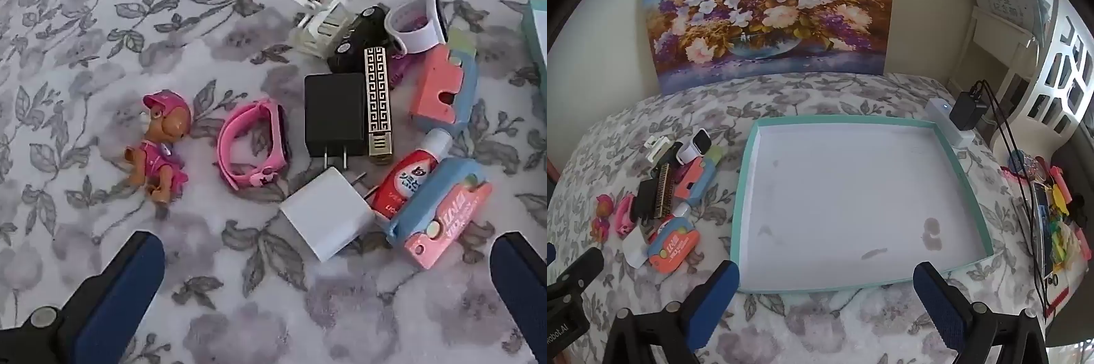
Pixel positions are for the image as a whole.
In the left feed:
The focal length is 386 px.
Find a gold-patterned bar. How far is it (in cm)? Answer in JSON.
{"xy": [379, 102], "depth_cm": 25.7}
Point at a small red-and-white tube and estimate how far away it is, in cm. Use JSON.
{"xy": [412, 177], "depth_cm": 23.2}
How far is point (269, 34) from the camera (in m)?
0.335
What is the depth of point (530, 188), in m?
0.237
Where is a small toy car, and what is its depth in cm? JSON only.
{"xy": [321, 24], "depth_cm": 29.7}
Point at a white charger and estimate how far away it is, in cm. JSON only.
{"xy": [327, 213], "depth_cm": 21.9}
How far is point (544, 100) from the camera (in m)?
0.263
